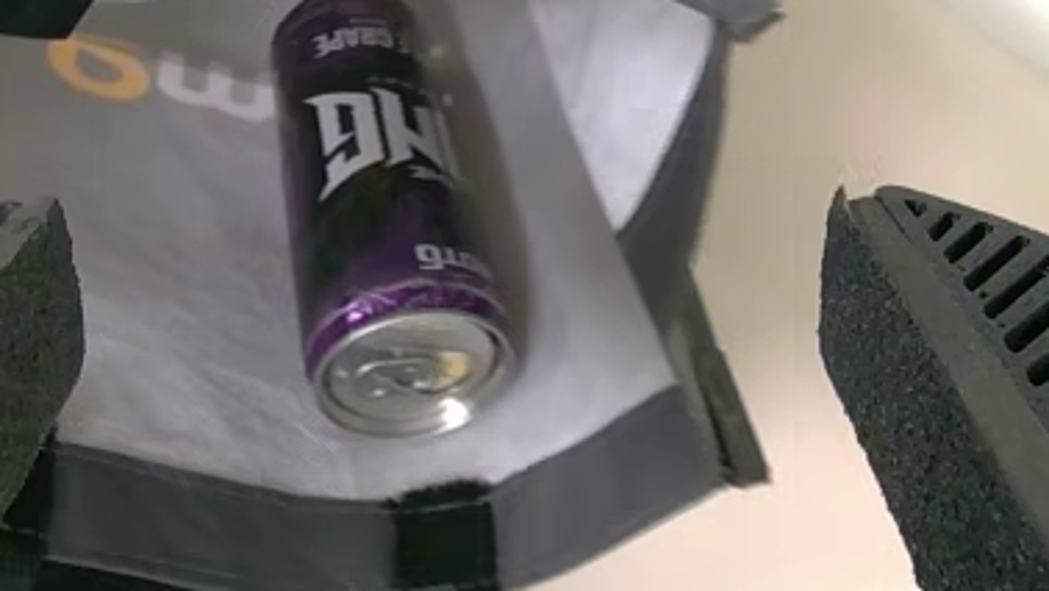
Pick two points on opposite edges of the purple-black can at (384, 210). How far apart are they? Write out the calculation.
True span ~ 5.1 cm
Opposite edges: (288, 227), (461, 198)
Span in the image = sqrt((461 - 288)**2 + (227 - 198)**2) = 175 px
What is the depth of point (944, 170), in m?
0.41
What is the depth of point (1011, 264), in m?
0.10
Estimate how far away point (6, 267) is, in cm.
9.9
